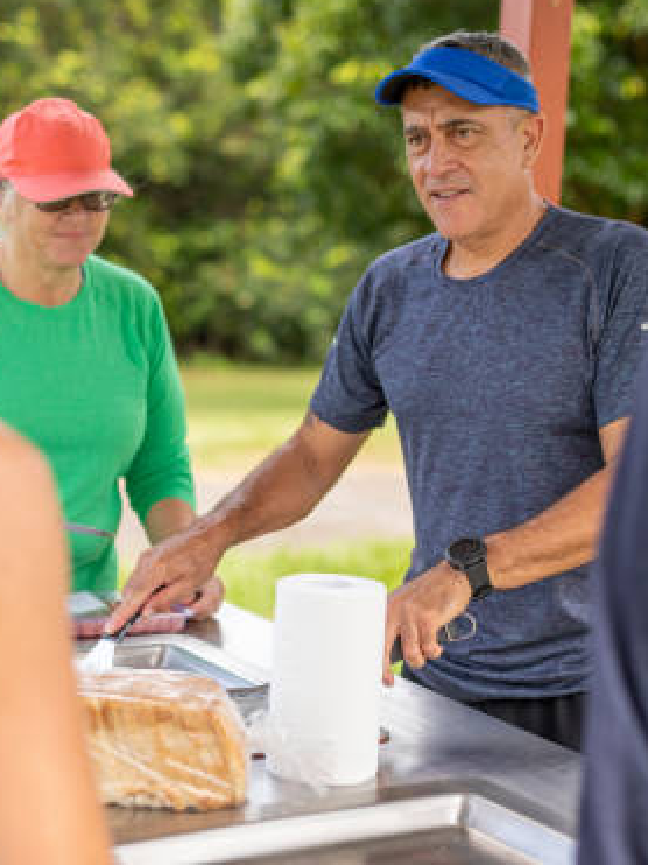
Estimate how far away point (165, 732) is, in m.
1.554
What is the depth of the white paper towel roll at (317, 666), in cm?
161.5
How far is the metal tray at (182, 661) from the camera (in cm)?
216.2
